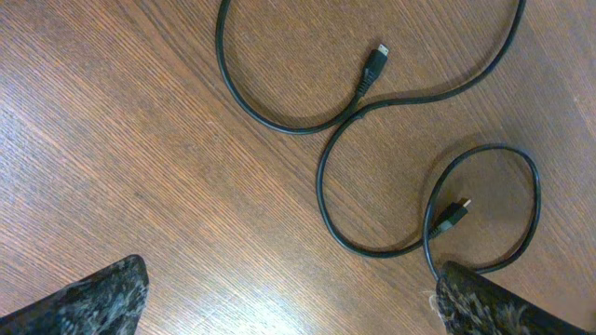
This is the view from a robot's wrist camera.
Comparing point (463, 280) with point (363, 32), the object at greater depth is point (363, 32).
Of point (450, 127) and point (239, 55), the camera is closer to point (239, 55).
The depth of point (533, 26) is 0.29 meters.
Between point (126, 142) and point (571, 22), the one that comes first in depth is point (126, 142).
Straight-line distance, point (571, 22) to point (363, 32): 0.23 meters.
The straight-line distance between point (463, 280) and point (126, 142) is 0.23 meters.
